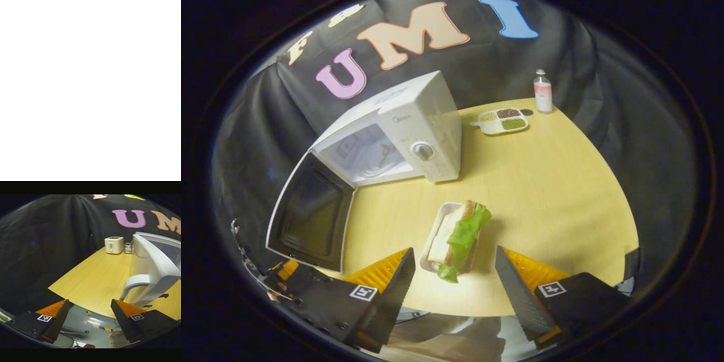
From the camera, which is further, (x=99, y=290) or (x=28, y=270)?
(x=28, y=270)

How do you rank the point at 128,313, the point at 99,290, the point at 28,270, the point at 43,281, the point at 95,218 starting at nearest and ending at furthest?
the point at 128,313, the point at 99,290, the point at 28,270, the point at 43,281, the point at 95,218

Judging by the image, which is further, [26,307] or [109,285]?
[26,307]

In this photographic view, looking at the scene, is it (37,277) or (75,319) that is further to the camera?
(75,319)

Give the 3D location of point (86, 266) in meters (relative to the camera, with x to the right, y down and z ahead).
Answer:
(-0.022, -0.036, 0.494)

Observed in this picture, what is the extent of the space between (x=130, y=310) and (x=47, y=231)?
0.628 metres

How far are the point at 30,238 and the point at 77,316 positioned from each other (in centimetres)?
95.0

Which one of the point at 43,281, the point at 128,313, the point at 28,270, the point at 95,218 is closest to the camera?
the point at 128,313

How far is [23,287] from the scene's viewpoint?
407mm

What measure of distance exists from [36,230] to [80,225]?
1.361ft

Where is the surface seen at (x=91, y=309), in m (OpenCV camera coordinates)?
(0.005, 0.152, 0.258)

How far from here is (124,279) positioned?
13.92 inches

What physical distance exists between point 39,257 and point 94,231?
0.611m

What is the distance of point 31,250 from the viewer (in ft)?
1.318

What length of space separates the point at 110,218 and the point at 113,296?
29.67 inches

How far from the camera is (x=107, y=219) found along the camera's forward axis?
0.613m

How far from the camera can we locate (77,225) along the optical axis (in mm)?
607

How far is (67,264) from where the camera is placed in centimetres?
68.3

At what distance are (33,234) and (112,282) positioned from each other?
22.53 inches

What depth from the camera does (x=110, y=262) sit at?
50.2 cm

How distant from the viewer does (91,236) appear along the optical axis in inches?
31.66

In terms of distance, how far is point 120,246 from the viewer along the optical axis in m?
0.589

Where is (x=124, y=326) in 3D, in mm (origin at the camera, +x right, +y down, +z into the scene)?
(43, 77, 71)
